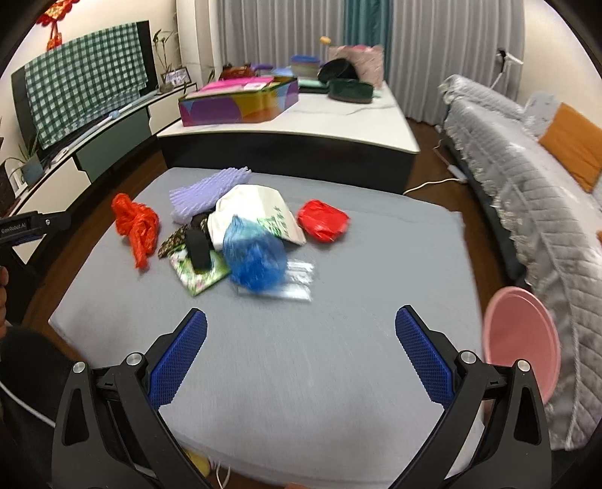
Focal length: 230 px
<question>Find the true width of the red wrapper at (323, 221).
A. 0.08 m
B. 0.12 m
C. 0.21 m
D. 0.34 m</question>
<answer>A</answer>
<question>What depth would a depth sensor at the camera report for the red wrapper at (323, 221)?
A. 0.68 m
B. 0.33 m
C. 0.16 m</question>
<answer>B</answer>
